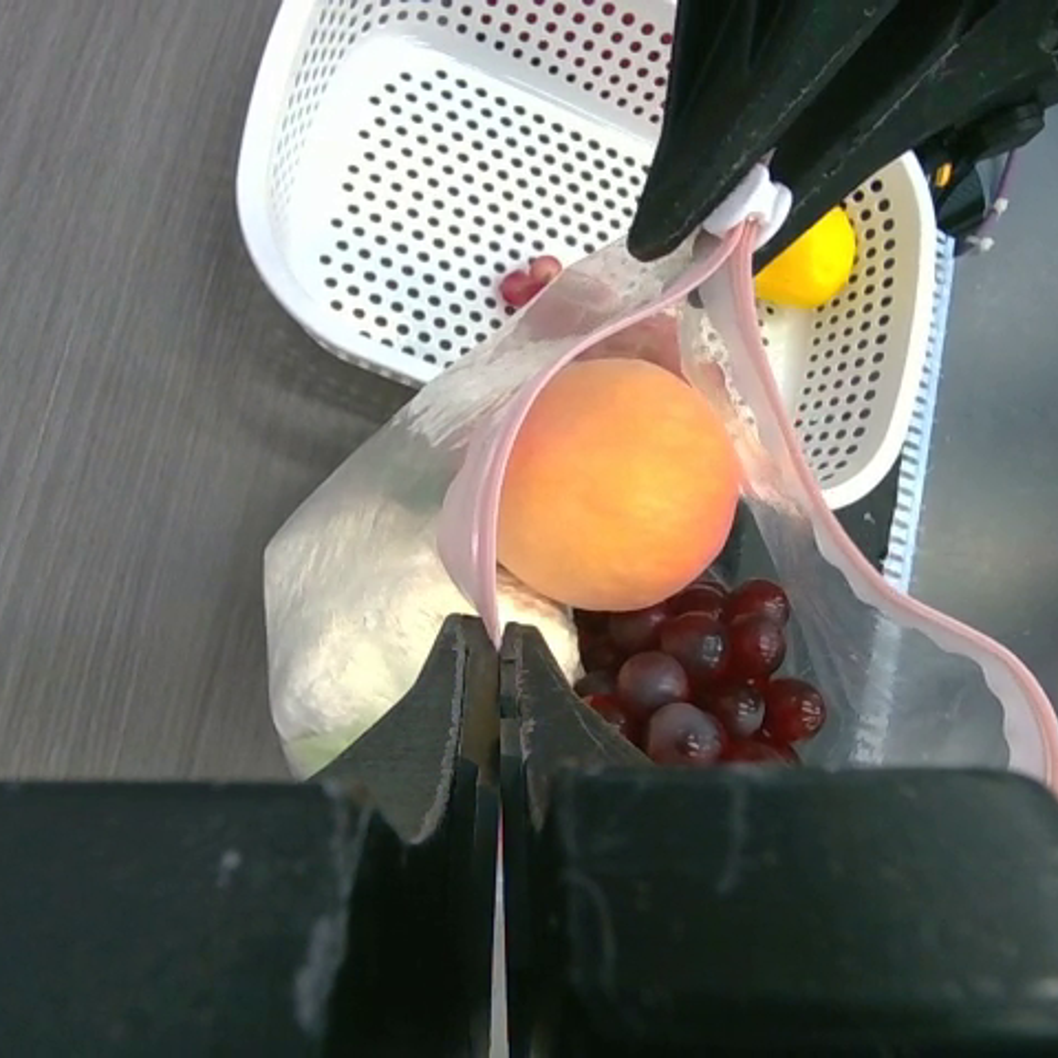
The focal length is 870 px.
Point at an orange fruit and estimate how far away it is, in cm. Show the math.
Location: (618, 501)
Opposite edges: (588, 610), (653, 367)
Span in pixels = √((653 − 588)² + (610 − 367)²) = 252 px
True span ≈ 7.0 cm
Depth = focal length × true span / span in pixels = 870 × 7.0 / 252 = 24.2 cm
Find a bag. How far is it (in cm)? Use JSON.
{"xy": [389, 549], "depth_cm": 23.8}
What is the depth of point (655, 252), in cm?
18.1
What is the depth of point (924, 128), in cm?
16.6
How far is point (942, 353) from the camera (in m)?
0.586
